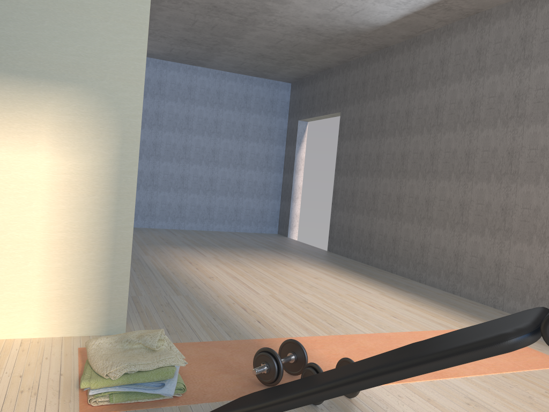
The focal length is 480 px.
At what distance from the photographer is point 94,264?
2627mm

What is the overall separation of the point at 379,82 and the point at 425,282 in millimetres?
2622

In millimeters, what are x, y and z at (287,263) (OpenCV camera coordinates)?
(150, 680, 5664)

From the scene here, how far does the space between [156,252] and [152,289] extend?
1820 mm

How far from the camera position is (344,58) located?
6.70 m

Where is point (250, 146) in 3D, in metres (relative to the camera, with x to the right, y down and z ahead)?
(-0.43, -1.05, 8.46)

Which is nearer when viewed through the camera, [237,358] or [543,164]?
[237,358]

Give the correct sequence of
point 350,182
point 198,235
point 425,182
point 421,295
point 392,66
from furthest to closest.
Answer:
1. point 198,235
2. point 350,182
3. point 392,66
4. point 425,182
5. point 421,295

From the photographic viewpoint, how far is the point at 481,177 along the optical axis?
448 centimetres

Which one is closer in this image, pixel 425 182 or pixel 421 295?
pixel 421 295

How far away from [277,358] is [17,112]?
5.86 ft

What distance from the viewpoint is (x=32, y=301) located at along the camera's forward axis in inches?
99.3

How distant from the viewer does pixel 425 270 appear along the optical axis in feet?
16.7

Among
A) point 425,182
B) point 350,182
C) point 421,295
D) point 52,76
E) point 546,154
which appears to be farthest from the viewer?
point 350,182

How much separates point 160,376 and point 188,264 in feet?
10.2

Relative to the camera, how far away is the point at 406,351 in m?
1.29

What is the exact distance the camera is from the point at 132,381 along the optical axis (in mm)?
1877

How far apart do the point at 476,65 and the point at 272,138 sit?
4.47m

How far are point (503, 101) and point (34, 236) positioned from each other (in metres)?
3.95

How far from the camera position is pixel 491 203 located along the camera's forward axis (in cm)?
435

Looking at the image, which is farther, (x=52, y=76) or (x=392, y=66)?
(x=392, y=66)

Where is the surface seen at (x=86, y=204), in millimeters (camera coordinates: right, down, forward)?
(-1025, -10, 2585)

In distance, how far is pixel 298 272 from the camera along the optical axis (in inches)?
202
